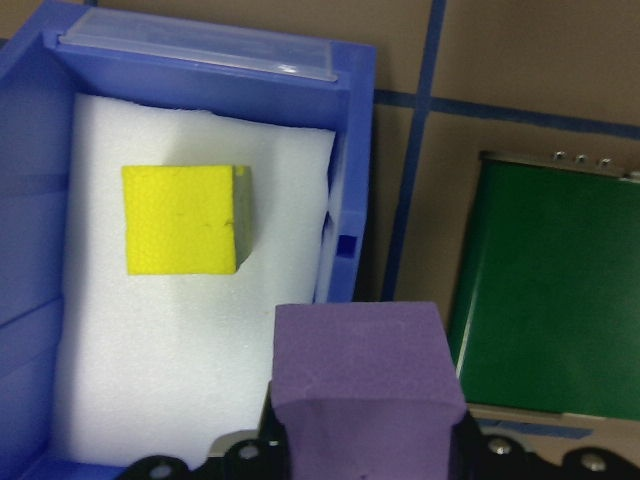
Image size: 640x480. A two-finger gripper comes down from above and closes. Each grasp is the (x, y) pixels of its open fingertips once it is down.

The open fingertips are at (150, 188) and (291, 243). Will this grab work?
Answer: No

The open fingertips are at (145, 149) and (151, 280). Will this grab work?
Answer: Yes

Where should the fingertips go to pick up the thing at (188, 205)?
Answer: [[190, 140], [213, 288]]

